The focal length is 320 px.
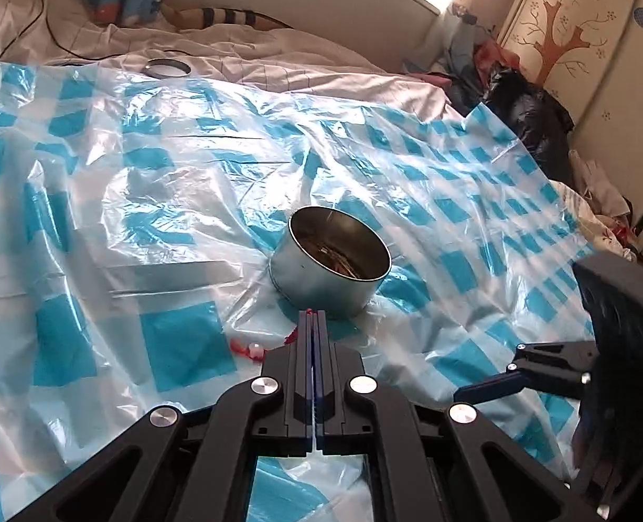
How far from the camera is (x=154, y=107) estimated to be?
0.39 meters

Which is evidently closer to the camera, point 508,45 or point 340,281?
point 340,281

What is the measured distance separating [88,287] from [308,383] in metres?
0.18

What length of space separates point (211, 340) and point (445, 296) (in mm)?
256

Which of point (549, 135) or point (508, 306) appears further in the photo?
point (549, 135)

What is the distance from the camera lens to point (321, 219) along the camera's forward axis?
30.7cm

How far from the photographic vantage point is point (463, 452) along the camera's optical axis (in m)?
0.06

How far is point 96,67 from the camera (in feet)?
1.25

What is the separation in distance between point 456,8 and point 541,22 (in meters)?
0.70

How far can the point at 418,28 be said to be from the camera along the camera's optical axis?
1114 mm

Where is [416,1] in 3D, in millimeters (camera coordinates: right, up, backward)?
(425, 1086, -998)

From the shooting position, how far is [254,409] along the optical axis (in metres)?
0.07

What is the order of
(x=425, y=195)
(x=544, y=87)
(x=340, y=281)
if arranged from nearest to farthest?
(x=340, y=281), (x=425, y=195), (x=544, y=87)

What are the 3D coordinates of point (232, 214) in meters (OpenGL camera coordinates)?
(-0.085, 0.045, -0.300)

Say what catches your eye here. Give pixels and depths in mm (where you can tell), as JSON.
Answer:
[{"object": "red string bracelet", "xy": [250, 349]}, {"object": "blue-and-white checked plastic sheet", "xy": [72, 213], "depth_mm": 193}, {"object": "painted wardrobe", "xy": [622, 56]}, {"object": "black bag", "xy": [533, 119], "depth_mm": 823}, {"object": "black cable", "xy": [44, 5]}, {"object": "round metal tin", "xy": [331, 260]}]

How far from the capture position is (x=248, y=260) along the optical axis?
270 millimetres

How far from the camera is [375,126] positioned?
62.4cm

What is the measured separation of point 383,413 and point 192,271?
195 millimetres
